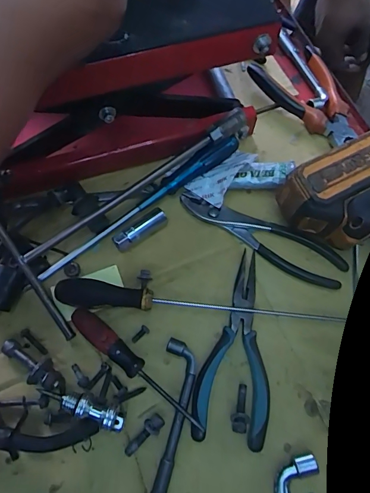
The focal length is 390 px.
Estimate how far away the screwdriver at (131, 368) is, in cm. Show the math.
Edge pixels: (75, 309), (200, 430)
Actual size across the view ~ 16.8 cm
Size in pixels = sqrt((200 - 75)**2 + (430 - 309)**2) = 174 px
Distance from the camera = focal length * actual size / size in pixels = 390 * 16.8 / 174 = 37.7 cm
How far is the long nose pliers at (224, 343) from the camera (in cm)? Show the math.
Edge pixels: (245, 250), (259, 451)
Actual size across the view ~ 20.2 cm
Size in pixels = sqrt((259 - 245)**2 + (451 - 250)**2) = 201 px
Distance from the camera = focal length * actual size / size in pixels = 390 * 20.2 / 201 = 39.2 cm
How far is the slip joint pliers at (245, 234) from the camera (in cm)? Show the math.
Edge pixels: (181, 194), (348, 270)
Actual size across the view ~ 20.7 cm
Size in pixels = sqrt((348 - 181)**2 + (270 - 194)**2) = 183 px
Distance from the camera = focal length * actual size / size in pixels = 390 * 20.7 / 183 = 44.1 cm
